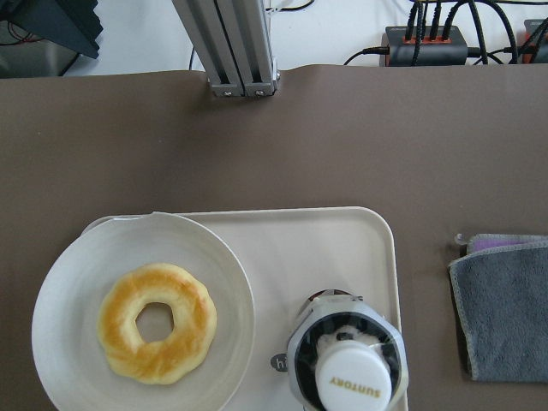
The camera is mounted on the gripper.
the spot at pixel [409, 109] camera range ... 400 millimetres.
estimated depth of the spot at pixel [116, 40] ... 568 millimetres.
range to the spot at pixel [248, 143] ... 407 millimetres.
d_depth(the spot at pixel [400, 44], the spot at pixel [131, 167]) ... 84 millimetres.
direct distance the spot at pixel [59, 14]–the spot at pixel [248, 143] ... 295 millimetres.
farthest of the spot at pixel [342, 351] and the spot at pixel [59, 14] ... The spot at pixel [59, 14].
